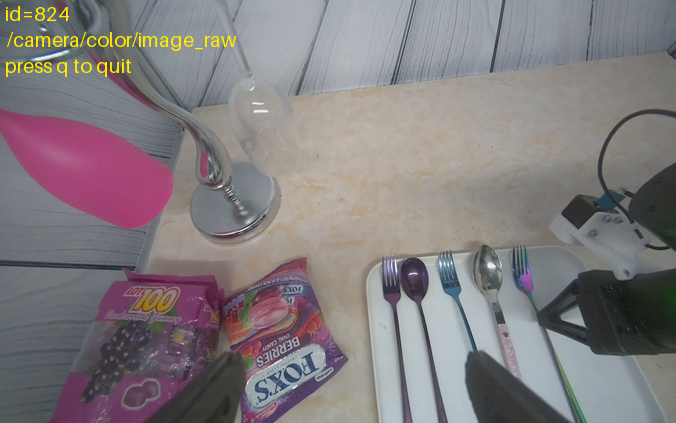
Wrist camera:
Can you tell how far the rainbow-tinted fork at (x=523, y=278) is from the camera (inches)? About 12.5 inches
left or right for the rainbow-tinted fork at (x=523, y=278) Right
